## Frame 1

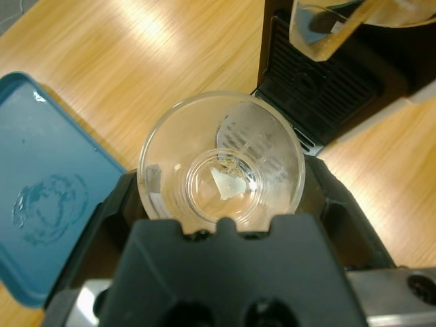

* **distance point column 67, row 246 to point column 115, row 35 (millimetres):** 248
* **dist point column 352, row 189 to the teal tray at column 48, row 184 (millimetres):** 318
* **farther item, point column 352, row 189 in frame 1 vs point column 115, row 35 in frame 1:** point column 115, row 35 in frame 1
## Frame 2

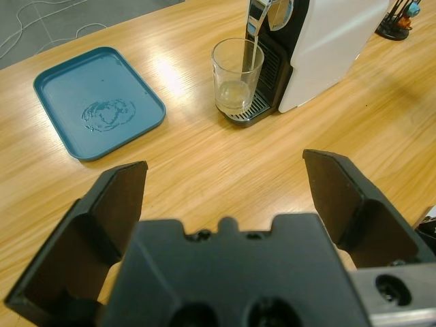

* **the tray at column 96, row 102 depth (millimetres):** 369
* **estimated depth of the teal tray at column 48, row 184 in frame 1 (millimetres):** 218
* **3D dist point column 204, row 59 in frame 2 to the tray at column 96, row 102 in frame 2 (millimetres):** 233
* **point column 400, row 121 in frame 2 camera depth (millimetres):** 386
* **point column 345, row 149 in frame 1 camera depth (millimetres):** 205
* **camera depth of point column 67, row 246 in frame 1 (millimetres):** 207
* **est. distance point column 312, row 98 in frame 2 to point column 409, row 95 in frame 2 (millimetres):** 218
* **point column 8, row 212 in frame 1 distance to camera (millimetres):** 217
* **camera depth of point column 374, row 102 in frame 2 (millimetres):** 402
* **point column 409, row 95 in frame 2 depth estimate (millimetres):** 417
